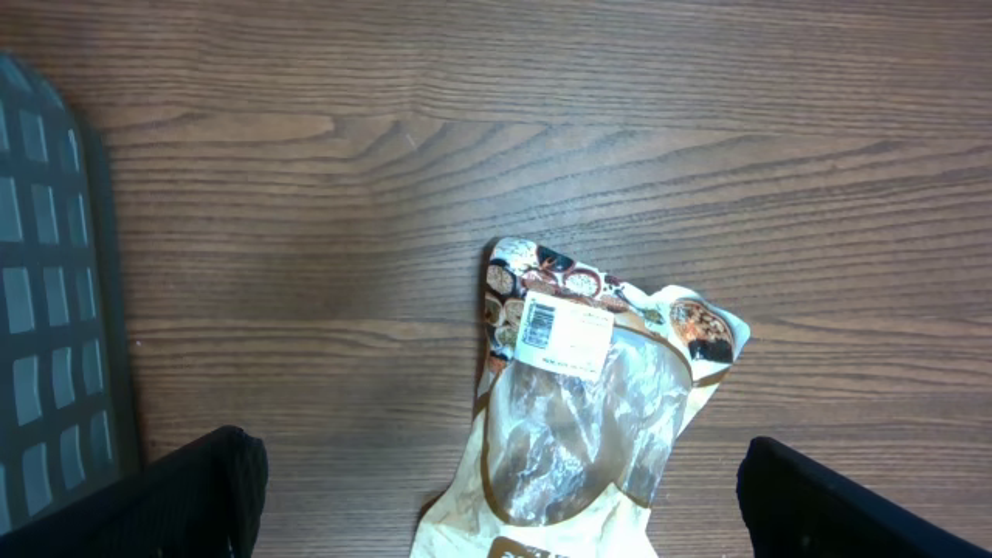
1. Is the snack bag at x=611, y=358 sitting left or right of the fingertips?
Right
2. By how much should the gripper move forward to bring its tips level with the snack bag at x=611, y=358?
155 mm
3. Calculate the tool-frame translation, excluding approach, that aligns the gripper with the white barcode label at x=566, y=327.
Right 36 mm and down 69 mm
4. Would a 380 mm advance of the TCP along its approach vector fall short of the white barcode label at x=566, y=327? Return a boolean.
False
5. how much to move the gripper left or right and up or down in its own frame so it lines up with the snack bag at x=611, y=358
Right 61 mm and down 85 mm
